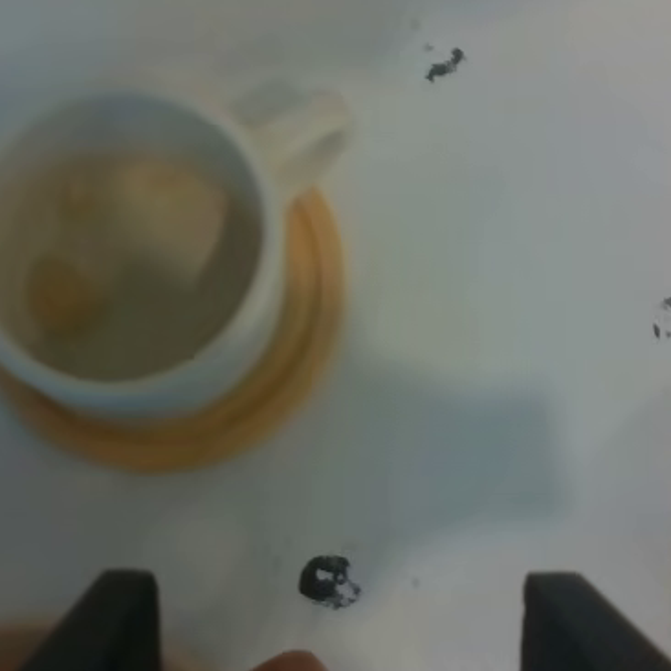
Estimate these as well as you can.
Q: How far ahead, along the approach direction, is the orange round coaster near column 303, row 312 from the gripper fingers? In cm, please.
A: To be level with the orange round coaster near column 303, row 312, the gripper must still advance 10.0 cm.
